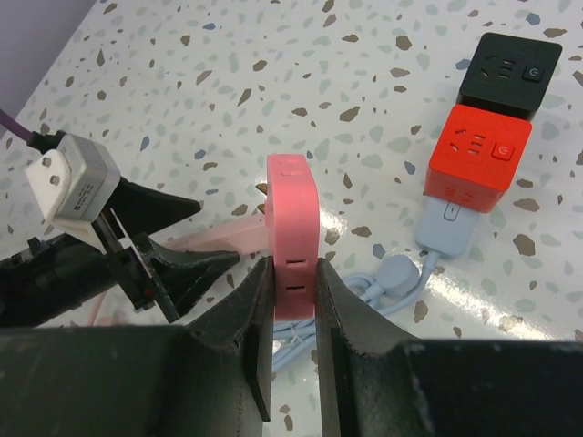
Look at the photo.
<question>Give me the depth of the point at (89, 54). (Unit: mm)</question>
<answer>Roughly 545 millimeters from the viewpoint.</answer>
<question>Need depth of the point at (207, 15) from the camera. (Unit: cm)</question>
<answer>49.6 centimeters, roughly.</answer>
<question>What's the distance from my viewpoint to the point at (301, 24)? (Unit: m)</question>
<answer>Its depth is about 0.447 meters.</answer>
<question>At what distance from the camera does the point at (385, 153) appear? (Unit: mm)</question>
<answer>Close to 377 millimeters.</answer>
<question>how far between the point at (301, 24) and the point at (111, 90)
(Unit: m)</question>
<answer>That's roughly 0.288 meters.</answer>
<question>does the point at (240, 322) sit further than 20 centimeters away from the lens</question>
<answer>No.</answer>
